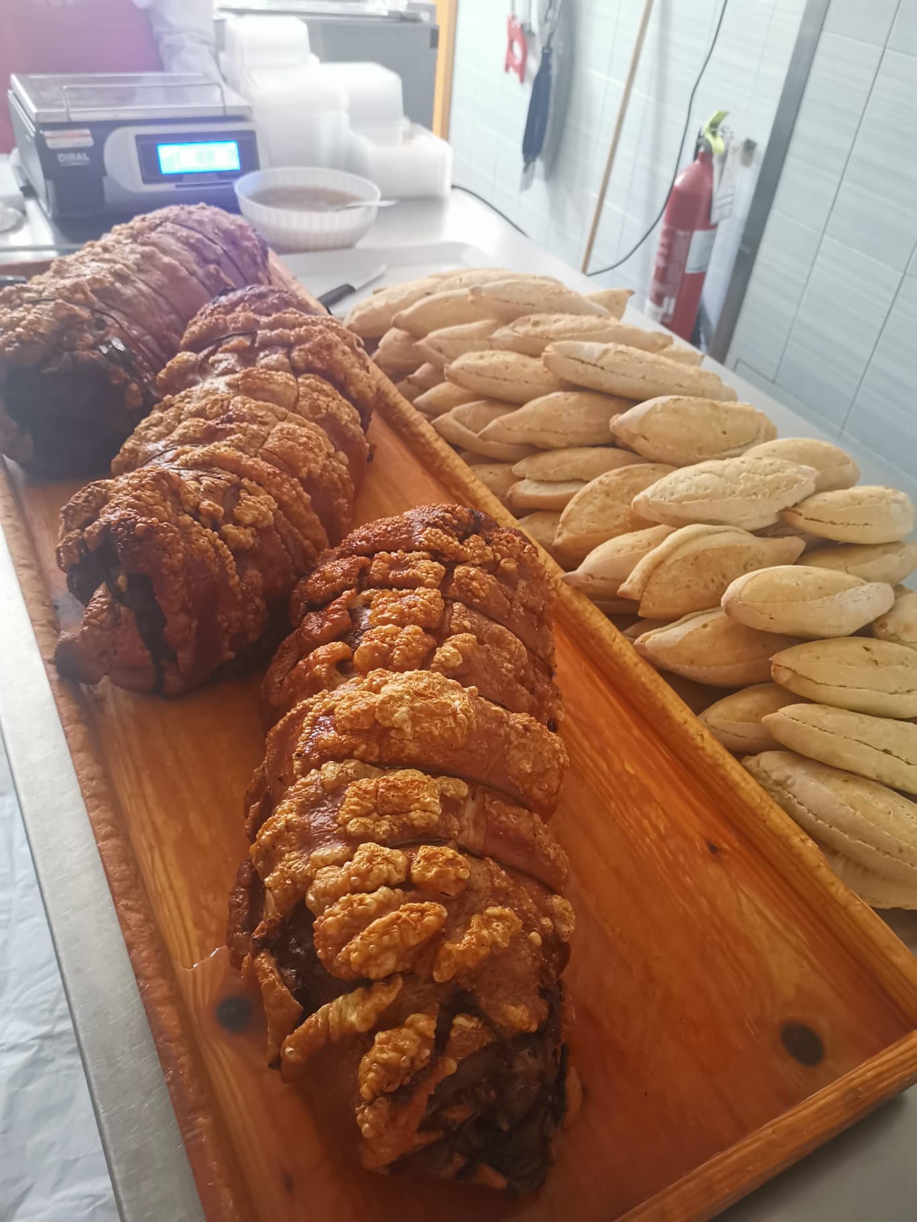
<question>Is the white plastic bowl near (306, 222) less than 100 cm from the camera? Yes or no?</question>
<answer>no</answer>
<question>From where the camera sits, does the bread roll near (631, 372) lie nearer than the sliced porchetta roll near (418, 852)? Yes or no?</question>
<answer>no</answer>
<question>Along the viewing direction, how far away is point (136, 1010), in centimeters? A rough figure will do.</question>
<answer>75</answer>
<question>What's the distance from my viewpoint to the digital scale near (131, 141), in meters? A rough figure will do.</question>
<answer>1.50</answer>
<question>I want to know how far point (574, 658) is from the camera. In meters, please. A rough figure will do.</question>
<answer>0.93</answer>
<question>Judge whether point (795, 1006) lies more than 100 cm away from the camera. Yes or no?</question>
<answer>no</answer>
